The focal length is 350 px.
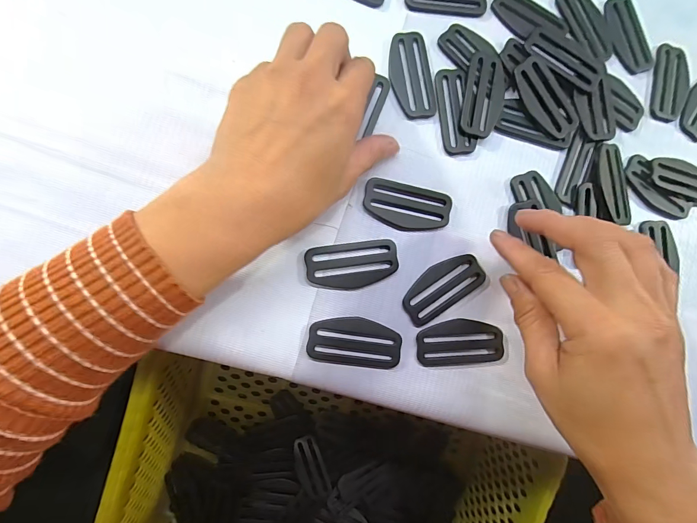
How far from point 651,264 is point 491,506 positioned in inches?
11.85

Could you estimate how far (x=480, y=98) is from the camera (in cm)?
24.4

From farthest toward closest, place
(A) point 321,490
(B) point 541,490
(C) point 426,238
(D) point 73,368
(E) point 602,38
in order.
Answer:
1. (A) point 321,490
2. (B) point 541,490
3. (E) point 602,38
4. (C) point 426,238
5. (D) point 73,368

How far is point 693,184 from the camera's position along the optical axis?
0.866ft

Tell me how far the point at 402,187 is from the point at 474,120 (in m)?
0.070

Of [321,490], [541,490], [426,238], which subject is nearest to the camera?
[426,238]

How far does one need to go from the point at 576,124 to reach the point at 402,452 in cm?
34.2

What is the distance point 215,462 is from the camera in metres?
0.359

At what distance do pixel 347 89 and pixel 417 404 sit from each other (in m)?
0.191

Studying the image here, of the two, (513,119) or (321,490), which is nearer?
(513,119)

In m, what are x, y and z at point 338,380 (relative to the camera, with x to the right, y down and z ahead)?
(-0.007, 0.076, 0.224)

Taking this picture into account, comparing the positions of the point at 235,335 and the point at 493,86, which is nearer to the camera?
the point at 235,335

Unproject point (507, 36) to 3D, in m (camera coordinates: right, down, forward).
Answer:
(0.113, -0.160, 0.251)

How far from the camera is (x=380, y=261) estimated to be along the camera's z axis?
0.231m

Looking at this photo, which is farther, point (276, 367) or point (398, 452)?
point (398, 452)

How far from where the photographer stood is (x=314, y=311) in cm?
22.3

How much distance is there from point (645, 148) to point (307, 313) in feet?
0.907

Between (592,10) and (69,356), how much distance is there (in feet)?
1.290

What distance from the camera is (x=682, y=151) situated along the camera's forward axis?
10.60 inches

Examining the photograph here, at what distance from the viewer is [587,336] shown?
157 mm

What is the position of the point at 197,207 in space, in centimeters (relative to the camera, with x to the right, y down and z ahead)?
(-6.7, -2.4, 15.6)

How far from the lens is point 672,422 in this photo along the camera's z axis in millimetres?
152

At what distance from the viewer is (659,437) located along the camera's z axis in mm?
150
